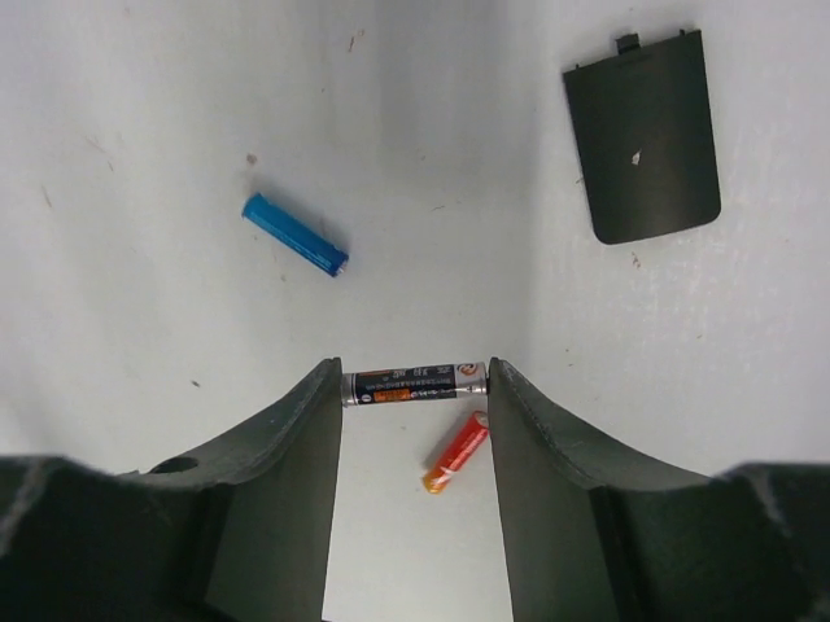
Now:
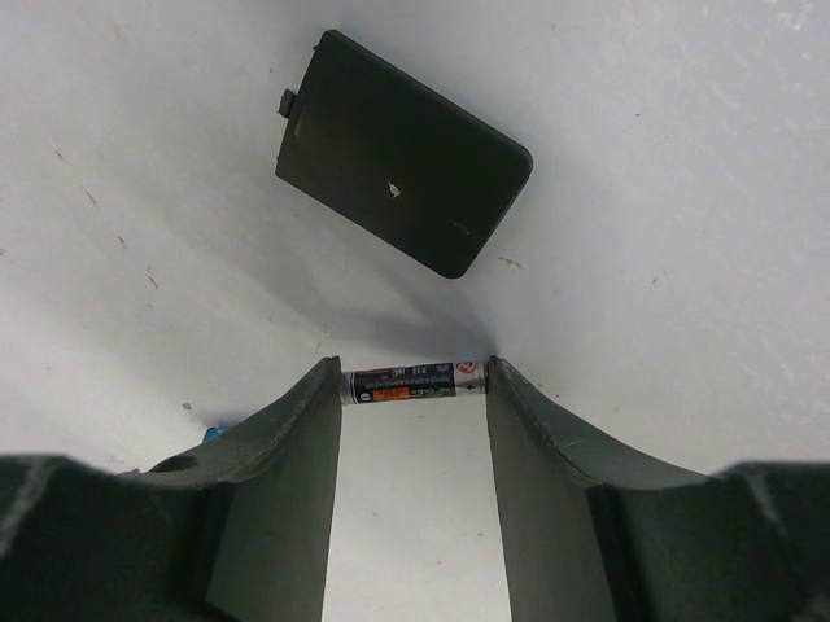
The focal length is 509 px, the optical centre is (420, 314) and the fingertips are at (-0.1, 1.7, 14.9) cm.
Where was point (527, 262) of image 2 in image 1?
[646, 269]
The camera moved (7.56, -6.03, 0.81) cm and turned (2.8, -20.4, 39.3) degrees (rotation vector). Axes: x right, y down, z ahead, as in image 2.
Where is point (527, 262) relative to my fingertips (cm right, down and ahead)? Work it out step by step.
In image 1: (646, 269)
Lens distortion: small
With the camera's turn undone = (646, 269) rotated by (-2.8, 20.4, -39.3) degrees = (795, 53)
Disparity in x = 795 − 527 = 268 px
Pixels from centre = 795 − 420 = 375 px
Depth = (focal length × move right − pixels from centre × move ahead) / disparity = (509 × 7.56 − 375 × 0.81) / 268 = (3848.04 − 303.75) / 268 = 3544.29 / 268 = 13.2 cm
Right of the camera = (x − centre x) × depth / focal length = (527 − 420) × 13.2 / 509 = 2.8 cm
Down from the camera = (y − centre y) × depth / focal length = (262 − 314) × 13.2 / 509 = -1.3 cm
From the fingertips = (right, down, depth) − fingertips = (2.8, -1.3, 13.2) − (-0.1, 1.7, 14.9) = (2.9, -3.0, -1.7) cm
Between the fingers? no
